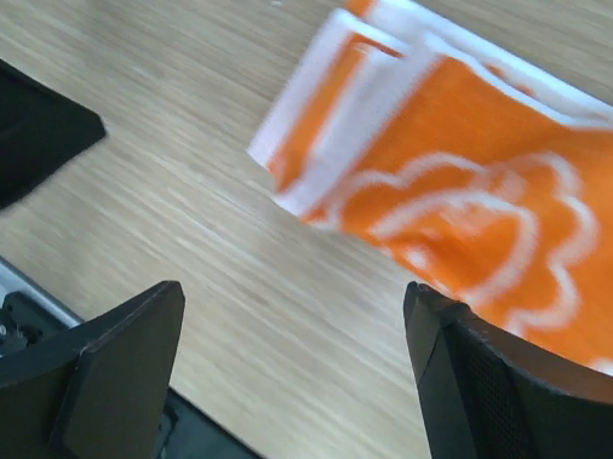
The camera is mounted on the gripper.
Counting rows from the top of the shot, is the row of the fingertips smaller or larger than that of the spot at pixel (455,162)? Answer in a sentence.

The row number is larger for the fingertips.

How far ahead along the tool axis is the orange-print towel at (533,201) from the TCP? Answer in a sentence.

Projected onto the approach axis, the distance from the fingertips to the orange-print towel comes to 89 mm.

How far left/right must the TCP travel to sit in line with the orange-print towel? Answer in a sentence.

The left/right displacement of the orange-print towel relative to the tool tip is 122 mm right.

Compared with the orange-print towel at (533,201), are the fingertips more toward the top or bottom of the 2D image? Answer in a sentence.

The fingertips are nearer the bottom of the 2D image than the orange-print towel at (533,201).

